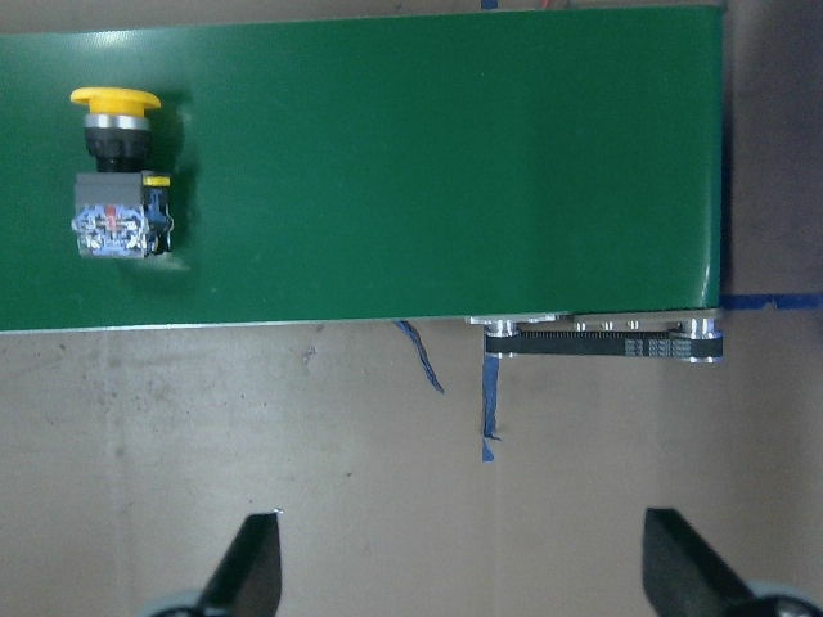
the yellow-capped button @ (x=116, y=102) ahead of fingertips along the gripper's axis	5.6 inches
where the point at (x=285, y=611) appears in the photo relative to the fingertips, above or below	Below
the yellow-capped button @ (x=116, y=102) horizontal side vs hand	Left
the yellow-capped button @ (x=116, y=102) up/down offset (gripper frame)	5.6 inches up
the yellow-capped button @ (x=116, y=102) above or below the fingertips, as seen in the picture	Above
